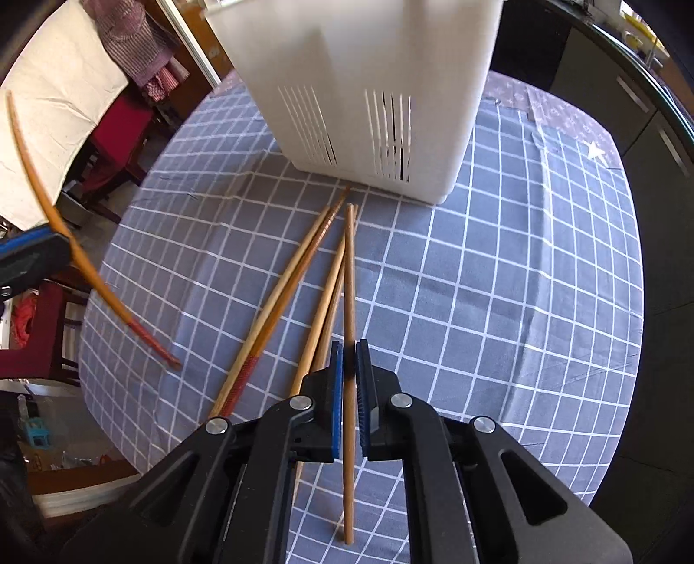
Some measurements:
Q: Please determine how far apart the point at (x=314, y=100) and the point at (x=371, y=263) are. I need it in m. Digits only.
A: 0.111
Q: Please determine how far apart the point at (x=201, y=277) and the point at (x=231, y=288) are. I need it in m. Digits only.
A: 0.036
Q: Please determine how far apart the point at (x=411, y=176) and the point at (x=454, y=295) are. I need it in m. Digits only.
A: 0.083
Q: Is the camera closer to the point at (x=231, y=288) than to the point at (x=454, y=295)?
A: No
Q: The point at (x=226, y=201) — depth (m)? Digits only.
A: 0.219
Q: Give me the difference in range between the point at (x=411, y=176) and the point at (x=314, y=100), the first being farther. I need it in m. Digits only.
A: 0.039
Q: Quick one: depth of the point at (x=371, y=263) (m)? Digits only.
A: 0.181
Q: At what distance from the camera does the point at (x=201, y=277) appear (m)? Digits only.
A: 0.203
